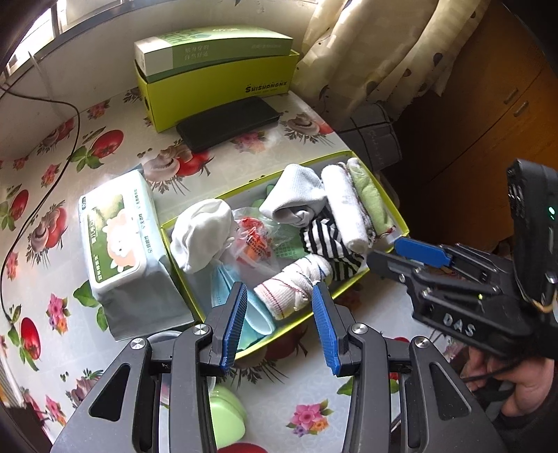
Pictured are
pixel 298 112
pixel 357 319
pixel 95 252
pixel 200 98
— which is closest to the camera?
pixel 95 252

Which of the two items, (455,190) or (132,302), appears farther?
(455,190)

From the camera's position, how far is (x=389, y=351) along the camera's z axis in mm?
68

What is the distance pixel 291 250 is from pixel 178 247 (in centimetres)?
12.1

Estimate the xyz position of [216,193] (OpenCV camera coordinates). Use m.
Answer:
(-0.079, -0.052, 0.264)

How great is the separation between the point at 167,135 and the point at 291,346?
1.147ft

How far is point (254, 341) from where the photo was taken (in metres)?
0.190

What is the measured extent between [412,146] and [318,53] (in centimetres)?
68.2

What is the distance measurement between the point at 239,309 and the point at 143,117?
38.4 centimetres

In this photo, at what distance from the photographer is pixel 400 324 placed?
0.251 meters

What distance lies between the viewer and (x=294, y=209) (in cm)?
21.8

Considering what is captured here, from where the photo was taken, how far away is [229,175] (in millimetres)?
278

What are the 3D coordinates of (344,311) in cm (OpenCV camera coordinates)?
(3.1, 3.7, 9.3)

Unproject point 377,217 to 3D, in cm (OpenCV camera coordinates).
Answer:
(12.7, -2.1, 25.0)

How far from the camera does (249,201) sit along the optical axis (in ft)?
0.834

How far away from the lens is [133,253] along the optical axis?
15.4cm

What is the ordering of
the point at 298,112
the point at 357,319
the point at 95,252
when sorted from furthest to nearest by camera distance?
the point at 298,112 → the point at 357,319 → the point at 95,252

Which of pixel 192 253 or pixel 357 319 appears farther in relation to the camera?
pixel 357 319

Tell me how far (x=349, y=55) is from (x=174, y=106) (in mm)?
355

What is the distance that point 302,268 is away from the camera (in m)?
0.207

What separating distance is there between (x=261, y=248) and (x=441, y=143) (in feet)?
2.927

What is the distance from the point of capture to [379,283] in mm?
267

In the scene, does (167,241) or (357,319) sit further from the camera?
(357,319)
